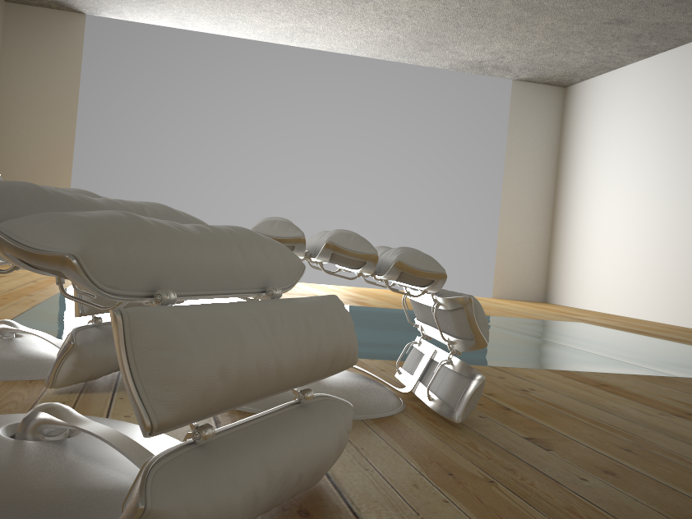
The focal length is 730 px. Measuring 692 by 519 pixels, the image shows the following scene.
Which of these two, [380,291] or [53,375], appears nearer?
[53,375]

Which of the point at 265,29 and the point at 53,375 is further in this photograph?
the point at 265,29

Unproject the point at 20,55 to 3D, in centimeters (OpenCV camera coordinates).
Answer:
(-312, -196, 688)

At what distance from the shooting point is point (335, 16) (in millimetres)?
6455

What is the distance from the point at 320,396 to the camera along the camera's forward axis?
1.15 m

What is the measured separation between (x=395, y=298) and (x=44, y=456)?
5.50m

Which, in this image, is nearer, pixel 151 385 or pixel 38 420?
pixel 151 385

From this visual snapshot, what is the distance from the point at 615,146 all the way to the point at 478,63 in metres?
1.62

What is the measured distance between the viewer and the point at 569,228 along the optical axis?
315 inches

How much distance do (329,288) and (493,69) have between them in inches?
118

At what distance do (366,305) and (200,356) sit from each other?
4465 millimetres

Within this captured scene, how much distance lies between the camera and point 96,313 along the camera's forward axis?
1612 millimetres

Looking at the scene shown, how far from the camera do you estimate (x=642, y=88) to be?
22.9 feet

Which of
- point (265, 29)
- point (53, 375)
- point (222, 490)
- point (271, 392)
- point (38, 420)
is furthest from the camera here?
point (265, 29)

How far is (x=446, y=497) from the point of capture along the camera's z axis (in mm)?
1162

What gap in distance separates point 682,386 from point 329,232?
1658mm

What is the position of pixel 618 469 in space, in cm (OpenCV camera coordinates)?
(53, 41, 144)

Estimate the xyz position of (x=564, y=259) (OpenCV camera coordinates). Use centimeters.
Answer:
(239, 0, 805)

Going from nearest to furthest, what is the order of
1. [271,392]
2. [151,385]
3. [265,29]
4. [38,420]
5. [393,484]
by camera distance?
[151,385] → [271,392] → [38,420] → [393,484] → [265,29]

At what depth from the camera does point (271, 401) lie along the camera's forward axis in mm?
1625

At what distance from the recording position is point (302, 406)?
1.07 metres

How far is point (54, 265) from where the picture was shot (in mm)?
723

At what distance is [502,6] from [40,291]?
4149 millimetres
